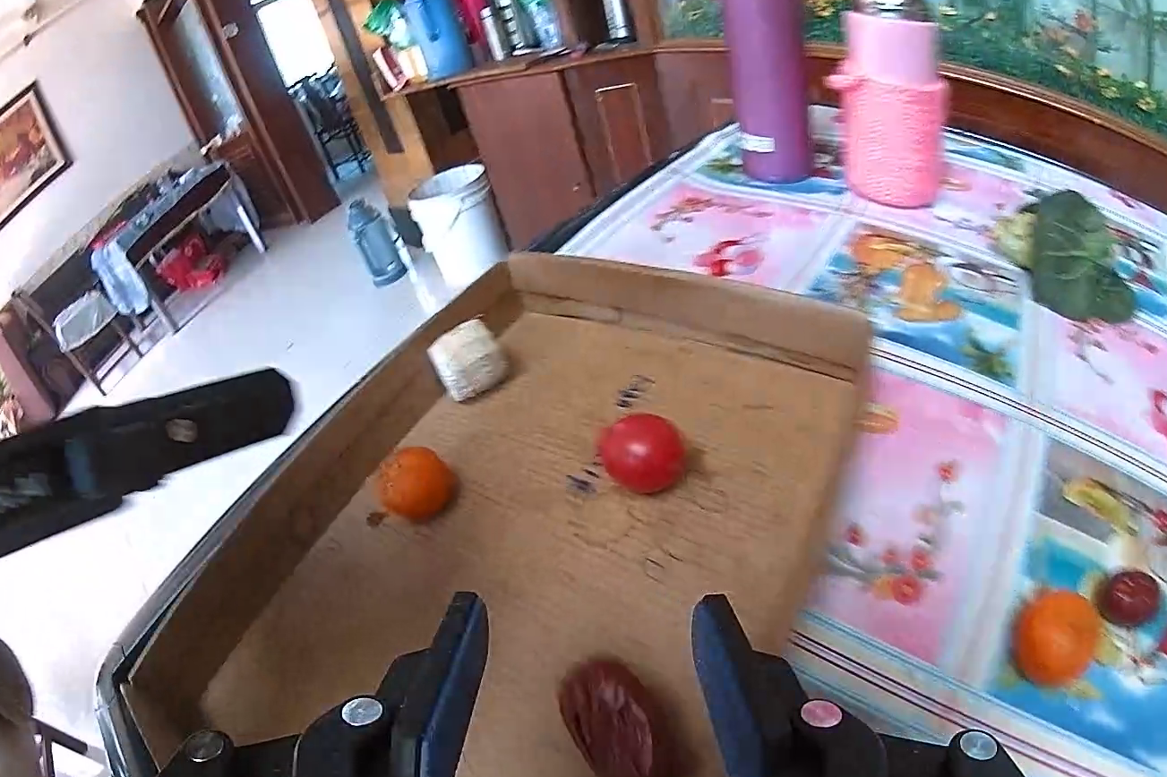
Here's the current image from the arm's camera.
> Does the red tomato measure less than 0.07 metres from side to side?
yep
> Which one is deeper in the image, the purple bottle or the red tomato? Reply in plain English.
The farther one is the purple bottle.
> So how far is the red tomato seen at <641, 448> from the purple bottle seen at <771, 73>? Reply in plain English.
That's roughly 0.329 metres.
